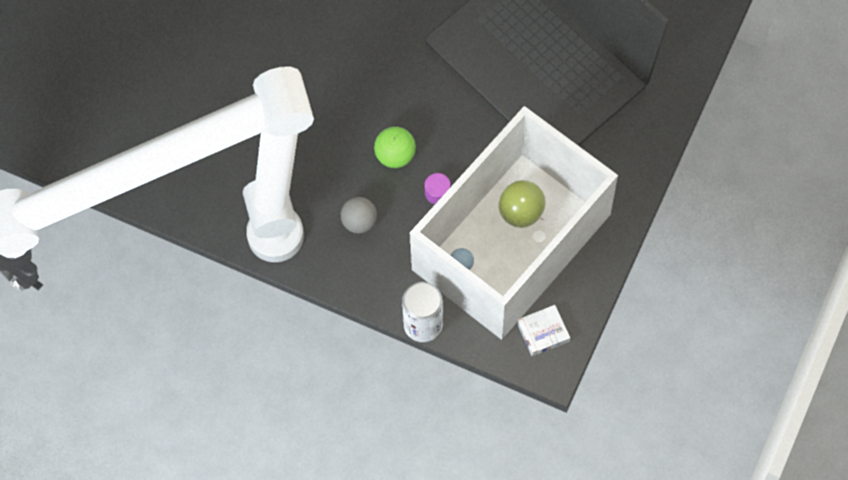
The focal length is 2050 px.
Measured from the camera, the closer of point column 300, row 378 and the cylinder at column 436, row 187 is the cylinder at column 436, row 187.
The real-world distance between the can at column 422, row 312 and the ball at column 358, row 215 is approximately 0.24 m.
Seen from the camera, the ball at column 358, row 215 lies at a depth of 3.53 m.
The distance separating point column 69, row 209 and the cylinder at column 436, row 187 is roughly 0.68 m.
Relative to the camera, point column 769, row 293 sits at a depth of 4.34 m.
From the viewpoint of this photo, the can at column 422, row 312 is 3.39 m away.
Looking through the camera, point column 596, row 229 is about 3.57 m away.
